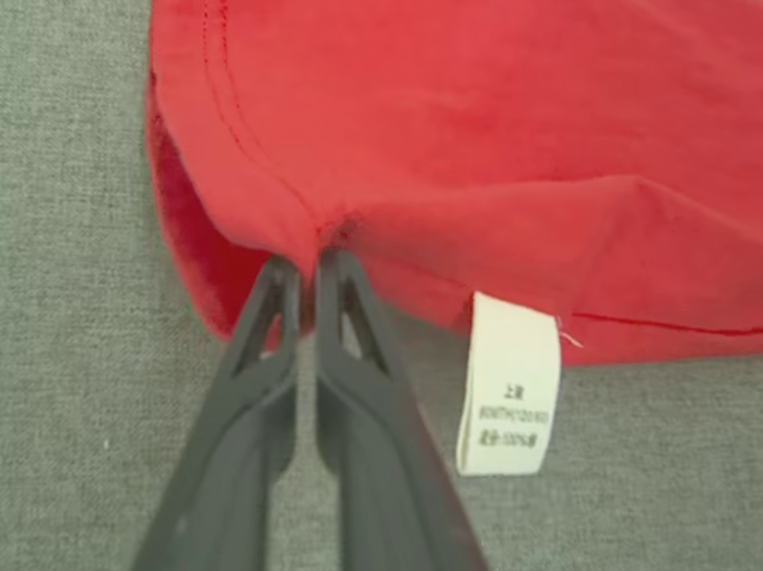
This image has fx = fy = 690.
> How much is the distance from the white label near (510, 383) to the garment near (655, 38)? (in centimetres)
Approximately 12.5 cm
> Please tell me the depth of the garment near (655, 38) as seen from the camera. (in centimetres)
Approximately 19.6 cm
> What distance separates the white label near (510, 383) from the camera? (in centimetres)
Approximately 12.6 cm
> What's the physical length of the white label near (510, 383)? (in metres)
Approximately 0.031 m
